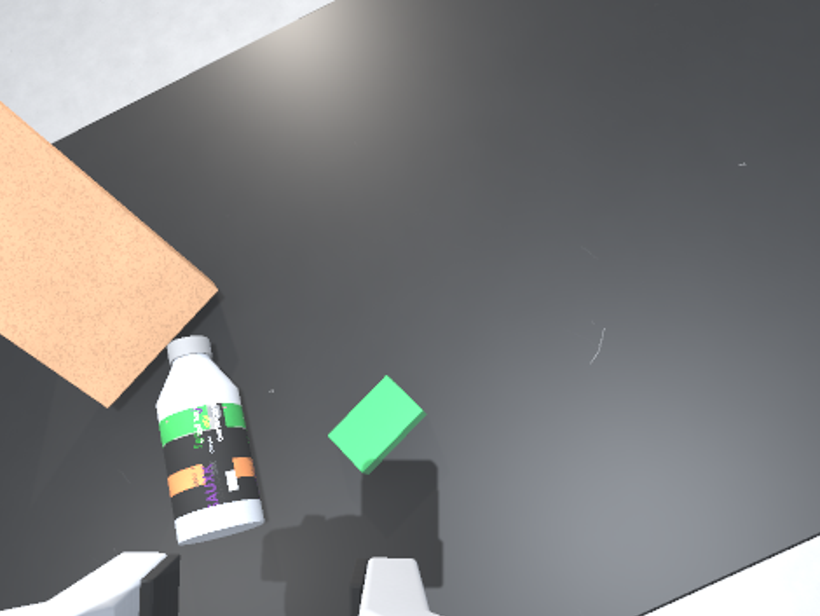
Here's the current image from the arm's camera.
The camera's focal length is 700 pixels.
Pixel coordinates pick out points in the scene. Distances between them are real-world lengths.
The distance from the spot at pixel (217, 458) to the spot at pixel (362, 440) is 10 cm.
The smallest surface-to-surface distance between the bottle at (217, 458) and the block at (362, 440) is 6 cm.
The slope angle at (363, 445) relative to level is 0 degrees.
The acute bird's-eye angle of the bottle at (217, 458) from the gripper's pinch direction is 73 degrees.
